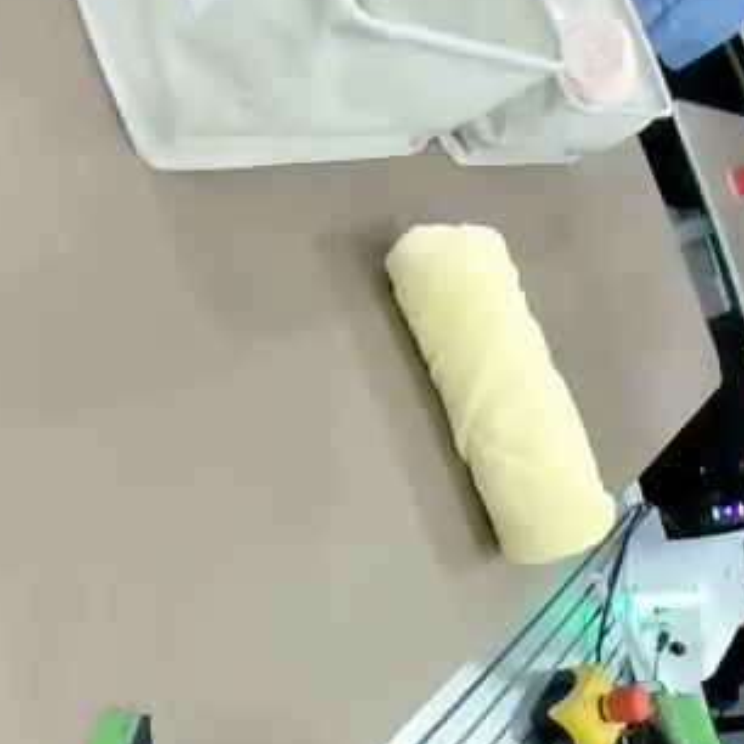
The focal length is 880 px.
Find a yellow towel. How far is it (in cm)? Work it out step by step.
Pixel: (499, 390)
Edges: (432, 225), (569, 555)
Size in the image = sqrt((569 - 432)**2 + (555 - 225)**2) = 357 px
True size ~ 21.8 cm
Depth = focal length * true size / size in the image = 880 * 21.8 / 357 = 53.7 cm
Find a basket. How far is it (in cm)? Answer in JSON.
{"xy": [317, 30], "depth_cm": 34.5}
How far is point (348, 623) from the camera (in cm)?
45.5
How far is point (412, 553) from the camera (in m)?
0.510
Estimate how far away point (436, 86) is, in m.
0.454
